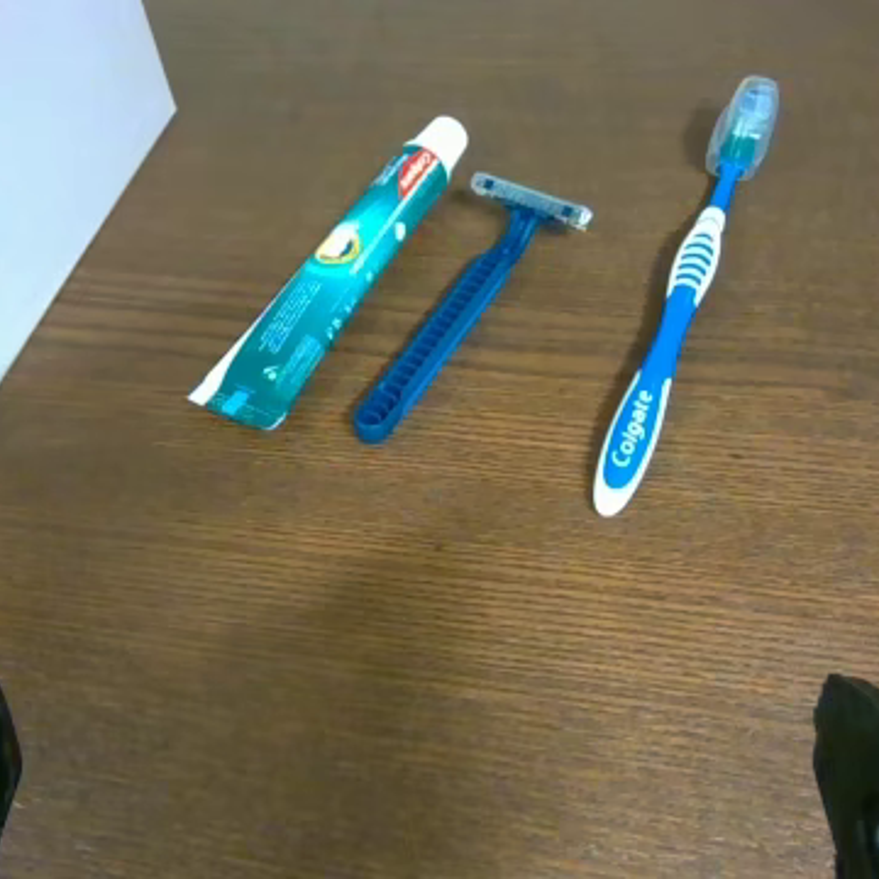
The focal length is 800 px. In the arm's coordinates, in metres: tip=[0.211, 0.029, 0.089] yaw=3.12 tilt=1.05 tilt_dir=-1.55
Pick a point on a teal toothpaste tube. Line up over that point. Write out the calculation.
Teal toothpaste tube: pixel (252, 382)
Spot straight below the gripper: (425, 855)
Gap right in the image ≈ -0.052 m
Gap up in the image ≈ 0.131 m
Image right, in the arm's axes = (cos(yaw), sin(yaw)) = (cos(3.12), sin(3.12)) = (-1.000, 0.022)
Image up, in the arm's axes = (-sin(yaw), cos(yaw)) = (-0.022, -1.000)
Move = gap right × image right + gap up × image up = -0.052 × (-1.000, 0.022) + 0.131 × (-0.022, -1.000) = (0.049, -0.132) m
Target = tip + move = (0.211, 0.029) + (0.049, -0.132) = (0.260, -0.103) m
Length of the move = √(0.049² + (-0.132)²) = 0.141 m
Already lined up (within 0.02 m)? 0.141 ≥ 0.02, so no
